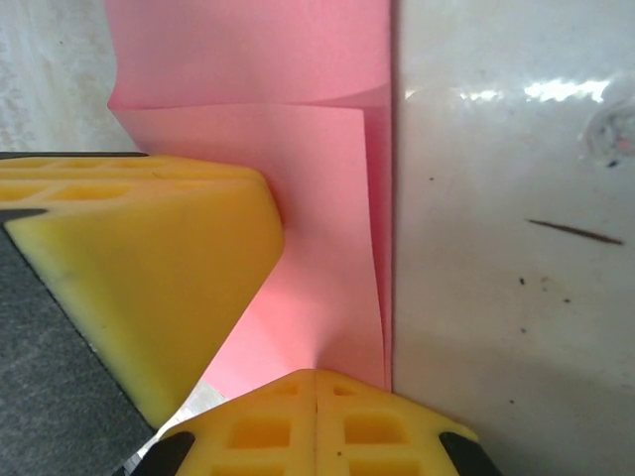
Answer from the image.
| direct distance point <309, 458>–the sheet located at <327, 199> (cm) | 4.3 |
| distance from point <162, 154> to point <487, 349> (cm) | 9.2 |
| the sheet located at <327, 199> z-depth (cm) | 7.2 |
| point <247, 412> distance to camera (cm) | 7.0 |
